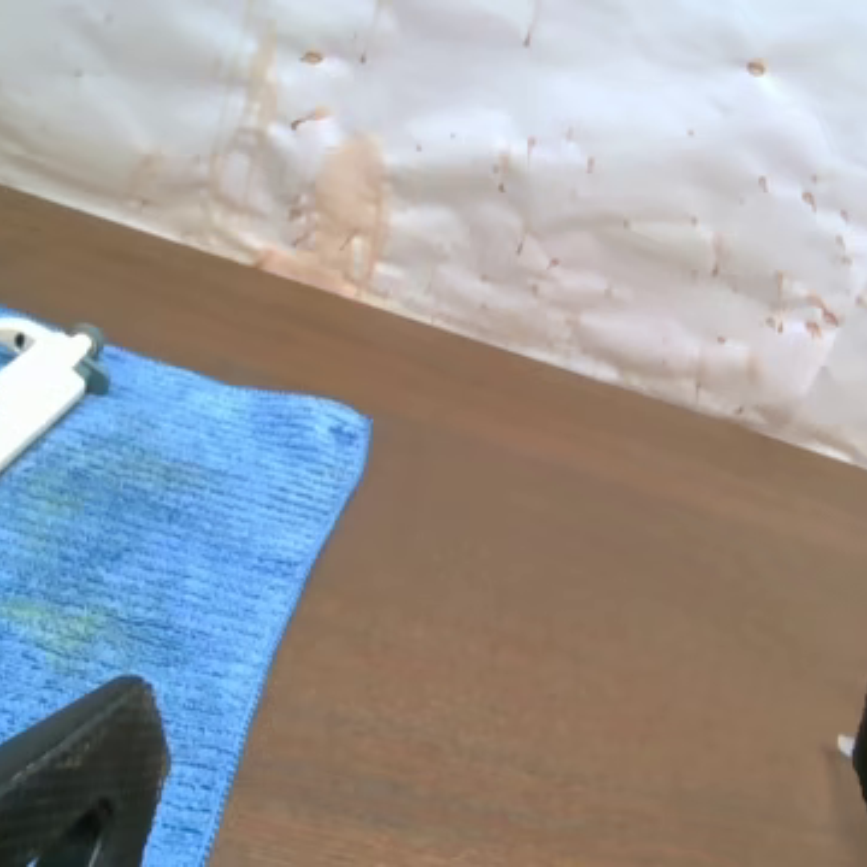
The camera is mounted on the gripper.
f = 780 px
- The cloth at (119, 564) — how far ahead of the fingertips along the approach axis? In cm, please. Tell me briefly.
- Approx. 17.5 cm.
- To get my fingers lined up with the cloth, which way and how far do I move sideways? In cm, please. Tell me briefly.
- Close to 16.1 cm left.
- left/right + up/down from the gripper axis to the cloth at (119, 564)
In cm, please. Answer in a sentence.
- It's 16.1 cm left and 11.0 cm down.
